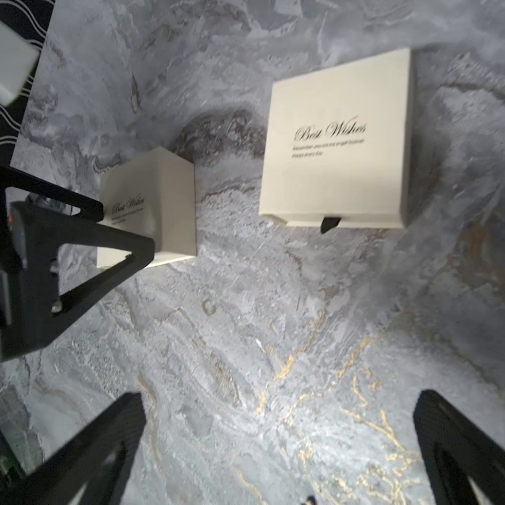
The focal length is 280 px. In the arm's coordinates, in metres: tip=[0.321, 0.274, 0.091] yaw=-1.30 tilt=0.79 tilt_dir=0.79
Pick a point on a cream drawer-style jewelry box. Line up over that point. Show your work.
Cream drawer-style jewelry box: at (341, 111)
Spot straight below the gripper: (346, 366)
Gap right in the image ≈ 0.012 m
Gap up in the image ≈ 0.129 m
Image right, in the arm's axes = (cos(yaw), sin(yaw)) = (cos(-1.30), sin(-1.30)) = (0.267, -0.964)
Image up, in the arm's axes = (-sin(yaw), cos(yaw)) = (0.964, 0.267)
Move = gap right * image right + gap up * image up = 0.012 * (0.267, -0.964) + 0.129 * (0.964, 0.267) = (0.128, 0.023) m
Target = tip + move = (0.321, 0.274) + (0.128, 0.023) = (0.449, 0.297) m
Distance to move = sqrt(0.128^2 + 0.023^2) = 0.130 m
Lined up before the move (within 0.02 m)? 0.130 >= 0.02, so no
